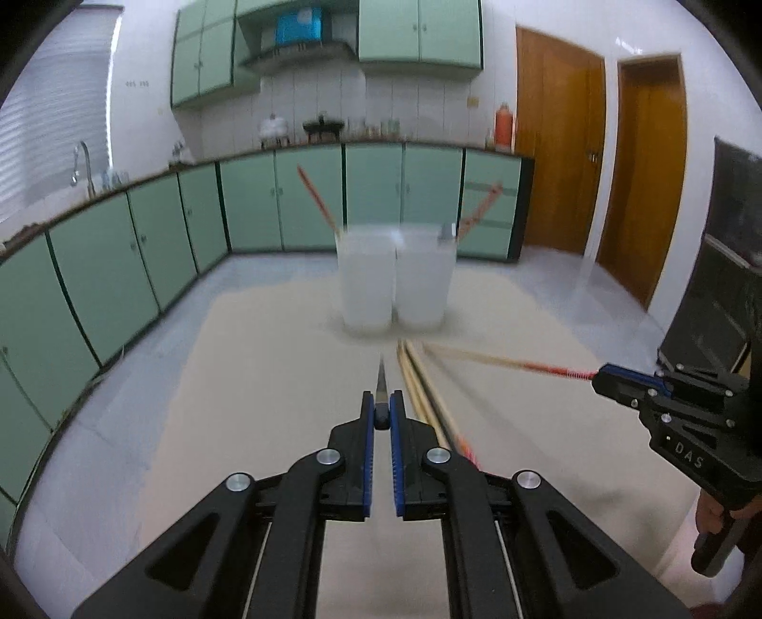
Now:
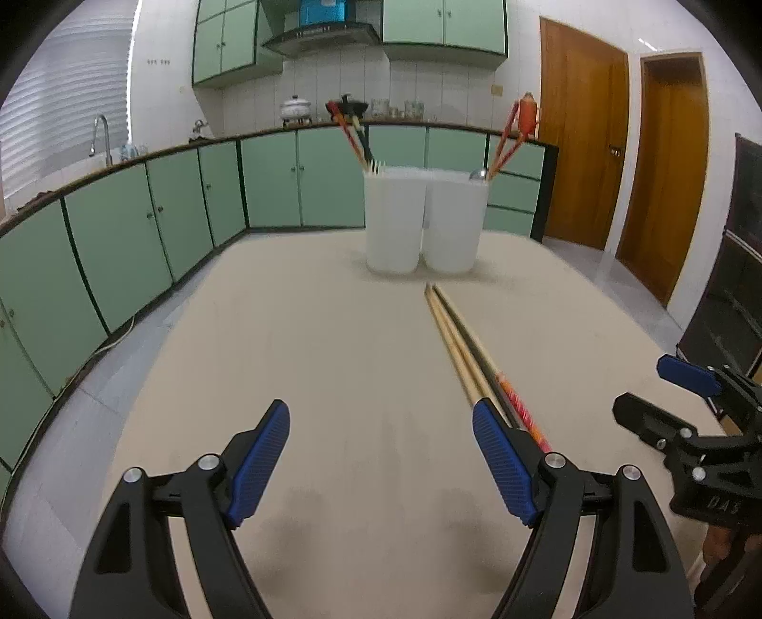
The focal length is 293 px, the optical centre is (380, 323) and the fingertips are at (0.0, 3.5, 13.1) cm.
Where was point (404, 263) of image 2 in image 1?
[377, 320]
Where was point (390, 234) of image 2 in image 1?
[362, 298]
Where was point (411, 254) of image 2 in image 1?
[383, 313]
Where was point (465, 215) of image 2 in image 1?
[433, 278]
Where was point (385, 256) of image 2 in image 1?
[358, 316]
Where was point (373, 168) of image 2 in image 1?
[344, 227]
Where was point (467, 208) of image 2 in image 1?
[435, 272]
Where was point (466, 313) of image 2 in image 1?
[432, 374]
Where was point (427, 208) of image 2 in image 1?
[397, 272]
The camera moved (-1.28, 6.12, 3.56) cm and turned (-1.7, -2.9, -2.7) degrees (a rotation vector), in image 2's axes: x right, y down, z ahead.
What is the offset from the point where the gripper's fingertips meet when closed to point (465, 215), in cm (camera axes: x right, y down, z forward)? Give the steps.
In image 1: (433, 278)
Lens distortion: too large to triangulate
Estimated depth ≈ 31.5 cm
Right of the camera ≈ 9.9 cm
Down from the camera ≈ -12.6 cm
Offset = (right, down, depth) - fingertips = (9.9, -12.6, 31.5) - (0.0, 3.5, 13.1) = (9.9, -16.1, 18.4) cm
Between the fingers? no
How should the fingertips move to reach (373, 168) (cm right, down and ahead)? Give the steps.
In image 1: (344, 227)
Lens distortion: too large to triangulate
Estimated depth ≈ 29.6 cm
Right of the camera ≈ -0.9 cm
Down from the camera ≈ -17.5 cm
Offset = (right, down, depth) - fingertips = (-0.9, -17.5, 29.6) - (0.0, 3.5, 13.1) = (-0.9, -21.0, 16.5) cm
Between the fingers? no
